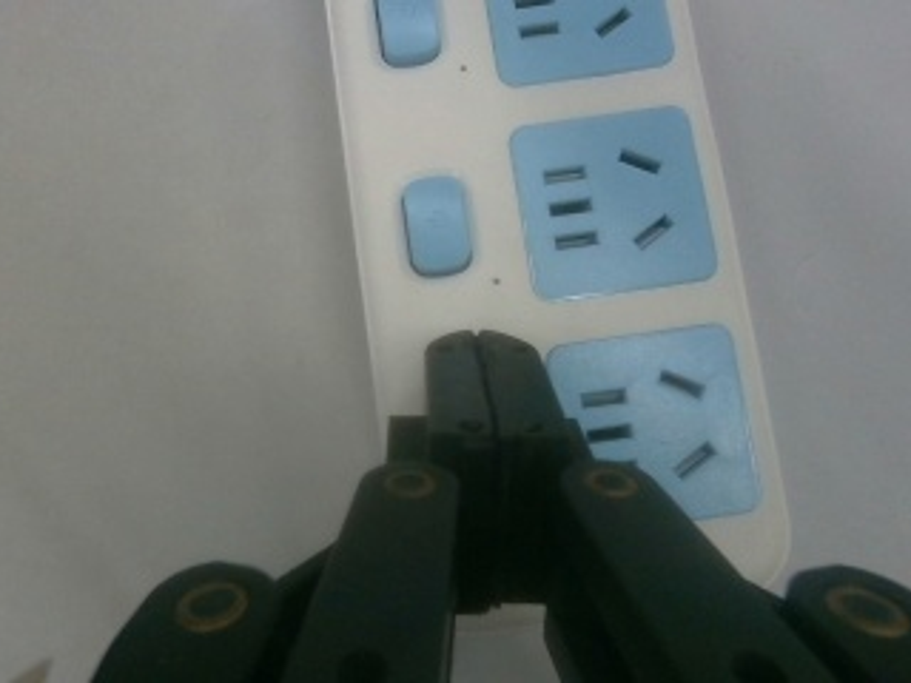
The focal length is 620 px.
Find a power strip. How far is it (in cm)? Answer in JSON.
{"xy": [545, 234], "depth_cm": 11.5}
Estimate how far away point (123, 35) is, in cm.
15.2
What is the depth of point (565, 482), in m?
0.072
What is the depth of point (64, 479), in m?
0.140
